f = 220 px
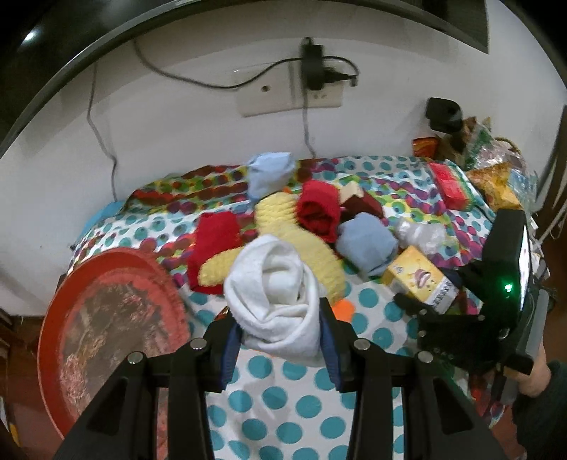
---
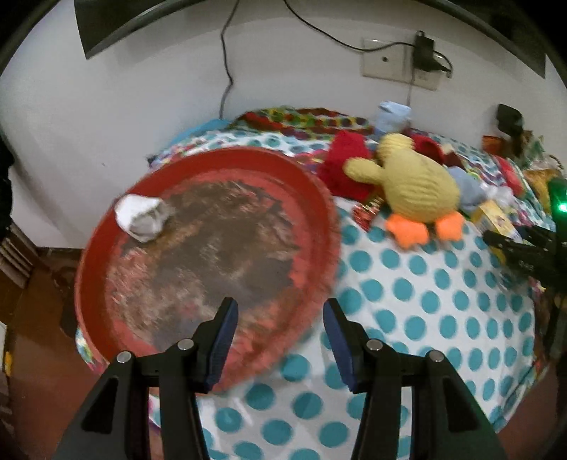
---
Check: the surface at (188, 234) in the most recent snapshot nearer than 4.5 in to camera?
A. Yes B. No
B.
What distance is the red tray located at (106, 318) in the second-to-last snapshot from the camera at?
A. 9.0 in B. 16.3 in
A.
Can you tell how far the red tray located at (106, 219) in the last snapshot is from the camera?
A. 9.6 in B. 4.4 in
A.
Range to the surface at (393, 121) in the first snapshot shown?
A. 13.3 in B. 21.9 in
A.
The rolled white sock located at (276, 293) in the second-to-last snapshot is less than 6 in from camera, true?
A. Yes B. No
A.
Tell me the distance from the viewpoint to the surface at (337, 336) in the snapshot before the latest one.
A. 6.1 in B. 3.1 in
B.
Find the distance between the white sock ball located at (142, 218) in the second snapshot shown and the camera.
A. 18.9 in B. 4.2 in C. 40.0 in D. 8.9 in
D.
